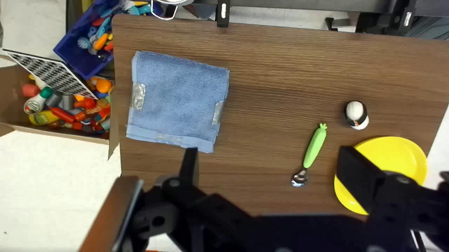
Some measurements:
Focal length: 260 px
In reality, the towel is 17.1 cm wide.
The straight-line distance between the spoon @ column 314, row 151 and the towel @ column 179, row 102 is 28.1 cm.
